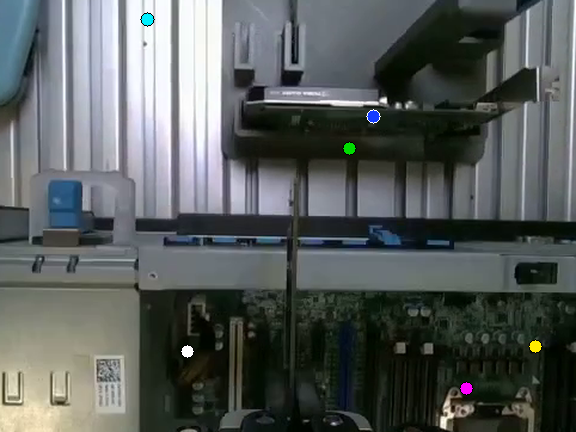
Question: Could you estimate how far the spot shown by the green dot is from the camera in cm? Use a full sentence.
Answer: Looking through the camera, the spot shown by the green dot is about 37.4 cm away.

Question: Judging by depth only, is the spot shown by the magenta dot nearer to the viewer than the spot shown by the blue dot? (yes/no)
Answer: no

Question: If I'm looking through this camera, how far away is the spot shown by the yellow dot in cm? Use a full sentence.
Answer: The spot shown by the yellow dot appears at a camera distance of 37.4 cm.

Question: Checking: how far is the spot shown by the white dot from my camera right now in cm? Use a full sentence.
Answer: In camera coordinates, the spot shown by the white dot has a depth of 33.8 cm.

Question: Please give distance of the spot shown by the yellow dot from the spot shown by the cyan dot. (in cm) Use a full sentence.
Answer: The spot shown by the cyan dot lies at a distance from the spot shown by the yellow dot of about 39.2 cm.

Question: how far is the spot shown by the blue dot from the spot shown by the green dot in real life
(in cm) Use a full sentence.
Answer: In the real scene, the spot shown by the green dot and the spot shown by the blue dot are separated by 6.6 cm, point to point.

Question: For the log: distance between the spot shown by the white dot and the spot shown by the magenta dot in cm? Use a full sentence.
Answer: The distance from the spot shown by the white dot to the spot shown by the magenta dot is 21.7 cm.

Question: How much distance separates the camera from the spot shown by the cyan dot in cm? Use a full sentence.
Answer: Seen from the camera, the spot shown by the cyan dot lies at a depth of 35.7 cm.

